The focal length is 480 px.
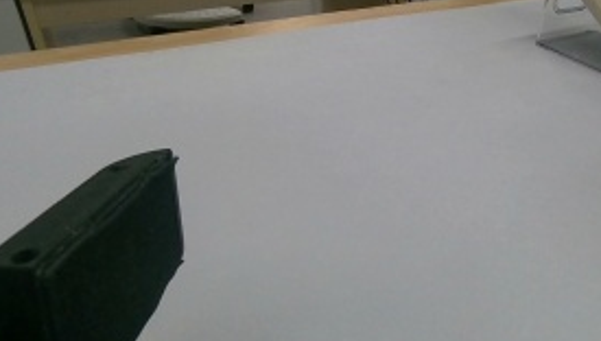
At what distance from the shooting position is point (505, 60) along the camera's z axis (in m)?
0.410

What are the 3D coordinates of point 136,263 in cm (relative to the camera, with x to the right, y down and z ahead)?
(-2.6, 1.5, 8.0)

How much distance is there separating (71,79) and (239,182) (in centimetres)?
19.5

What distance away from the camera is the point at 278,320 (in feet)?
0.642

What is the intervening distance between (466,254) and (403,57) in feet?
0.787

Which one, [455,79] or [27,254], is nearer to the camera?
[27,254]

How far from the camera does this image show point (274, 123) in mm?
322

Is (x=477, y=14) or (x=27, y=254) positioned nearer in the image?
(x=27, y=254)

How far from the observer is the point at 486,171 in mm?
272

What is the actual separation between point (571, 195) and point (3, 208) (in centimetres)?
30.0

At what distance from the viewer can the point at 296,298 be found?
0.204 metres

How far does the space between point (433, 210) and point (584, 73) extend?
253 millimetres

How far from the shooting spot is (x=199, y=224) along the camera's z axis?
9.60 inches

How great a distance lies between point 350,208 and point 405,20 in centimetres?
32.3

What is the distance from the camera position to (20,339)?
0.063m

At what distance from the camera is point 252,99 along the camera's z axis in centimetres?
35.2

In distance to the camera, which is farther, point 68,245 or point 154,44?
point 154,44

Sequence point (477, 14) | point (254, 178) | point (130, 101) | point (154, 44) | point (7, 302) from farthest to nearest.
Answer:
1. point (477, 14)
2. point (154, 44)
3. point (130, 101)
4. point (254, 178)
5. point (7, 302)

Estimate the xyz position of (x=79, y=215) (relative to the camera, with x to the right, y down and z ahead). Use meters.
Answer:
(-0.031, 0.006, 0.071)

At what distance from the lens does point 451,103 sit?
343 millimetres

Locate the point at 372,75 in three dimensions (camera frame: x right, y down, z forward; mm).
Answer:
(60, -79, 385)

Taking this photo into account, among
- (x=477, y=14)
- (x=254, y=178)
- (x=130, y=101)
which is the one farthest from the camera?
(x=477, y=14)

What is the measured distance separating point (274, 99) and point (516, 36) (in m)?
0.282
